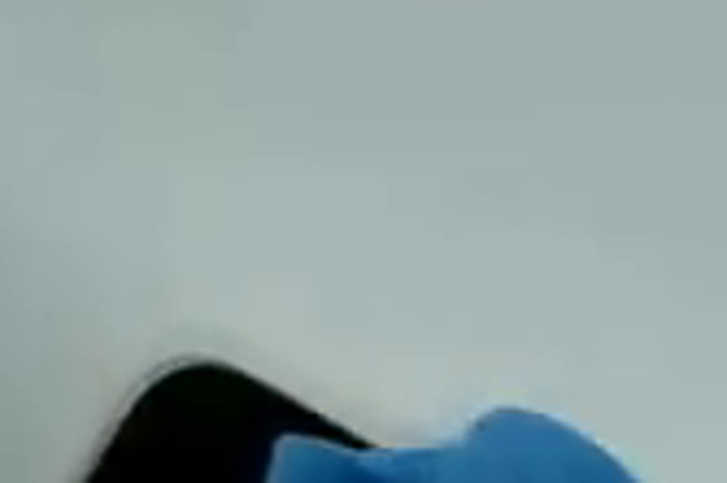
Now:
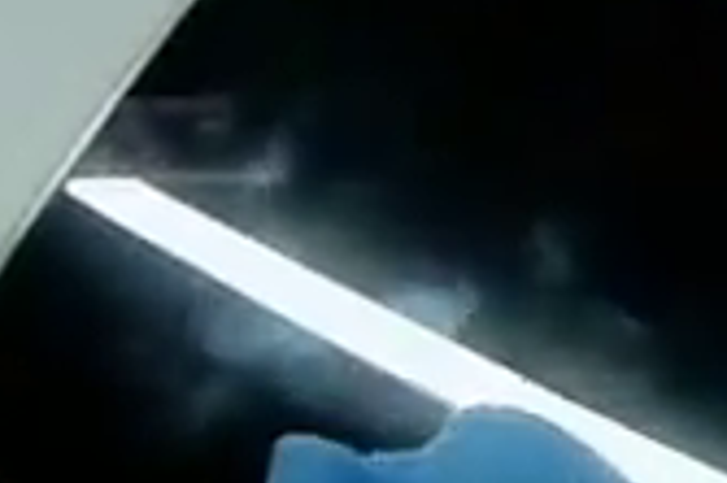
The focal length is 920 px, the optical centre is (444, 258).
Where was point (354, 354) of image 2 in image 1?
out of view
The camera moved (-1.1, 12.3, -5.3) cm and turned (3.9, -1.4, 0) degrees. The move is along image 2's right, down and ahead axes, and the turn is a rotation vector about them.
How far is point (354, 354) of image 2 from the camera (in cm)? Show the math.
In image 1: out of view, so can't triangulate
Depth by eye ≈ 15.8 cm
